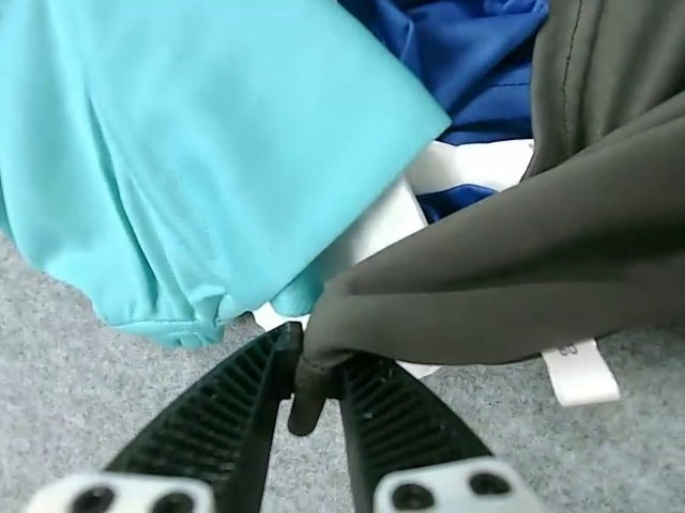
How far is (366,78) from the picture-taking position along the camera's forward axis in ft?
0.392

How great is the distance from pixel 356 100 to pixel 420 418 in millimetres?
75

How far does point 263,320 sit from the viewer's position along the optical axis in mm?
165

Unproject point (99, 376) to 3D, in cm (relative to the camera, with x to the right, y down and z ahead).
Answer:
(-10.7, 5.7, 22.5)

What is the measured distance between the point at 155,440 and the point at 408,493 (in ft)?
0.146

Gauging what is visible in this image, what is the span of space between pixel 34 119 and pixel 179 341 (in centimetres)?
9.1

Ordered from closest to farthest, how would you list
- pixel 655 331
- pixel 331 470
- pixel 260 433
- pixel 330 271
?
pixel 260 433, pixel 330 271, pixel 655 331, pixel 331 470

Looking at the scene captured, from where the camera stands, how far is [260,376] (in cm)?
10.5

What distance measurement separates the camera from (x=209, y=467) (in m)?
0.081

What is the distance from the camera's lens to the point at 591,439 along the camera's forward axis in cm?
17.5

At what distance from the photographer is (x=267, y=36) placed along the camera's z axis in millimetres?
123

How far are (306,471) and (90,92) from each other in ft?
0.533

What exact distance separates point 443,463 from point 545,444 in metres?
0.118

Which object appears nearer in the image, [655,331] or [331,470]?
[655,331]

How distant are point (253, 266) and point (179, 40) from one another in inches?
2.46

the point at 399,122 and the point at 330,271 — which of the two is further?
the point at 330,271

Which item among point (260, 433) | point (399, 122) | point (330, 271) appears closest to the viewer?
point (260, 433)

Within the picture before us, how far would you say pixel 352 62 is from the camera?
0.120 meters

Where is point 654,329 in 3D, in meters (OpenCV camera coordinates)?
(0.111, 0.027, 0.167)

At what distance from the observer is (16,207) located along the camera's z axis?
0.539 feet

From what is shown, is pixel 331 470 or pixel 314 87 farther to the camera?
pixel 331 470

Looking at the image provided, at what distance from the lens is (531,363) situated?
177mm

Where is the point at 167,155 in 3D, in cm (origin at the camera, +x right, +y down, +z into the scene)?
(-4.5, -2.7, 13.6)
